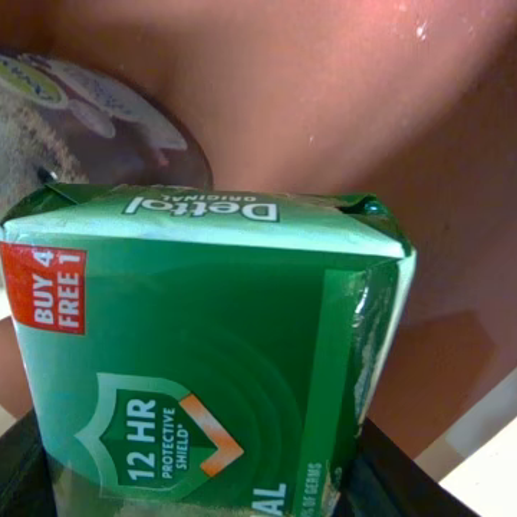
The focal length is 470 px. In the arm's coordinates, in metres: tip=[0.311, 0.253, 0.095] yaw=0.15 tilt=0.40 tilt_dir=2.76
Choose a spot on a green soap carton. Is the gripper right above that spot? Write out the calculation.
Green soap carton: pixel (208, 302)
Going straight down, the gripper lands at: (198, 427)
Error right in the image ~ 0.012 m
Error up in the image ~ 0.037 m
Image right, in the arm's axes = (cos(yaw), sin(yaw)) = (cos(0.15), sin(0.15)) = (0.989, 0.149)
Image up, in the arm's axes = (-sin(yaw), cos(yaw)) = (-0.149, 0.989)
Move = error right * image right + error up * image up = 0.012 * (0.989, 0.149) + 0.037 * (-0.149, 0.989) = (0.006, 0.038) m
Target = tip + move = (0.311, 0.253) + (0.006, 0.038) = (0.317, 0.291) m
Distance to move = sqrt(0.006**2 + 0.038**2) = 0.038 m
Lined up (within 0.02 m)? 0.038 >= 0.02, so no
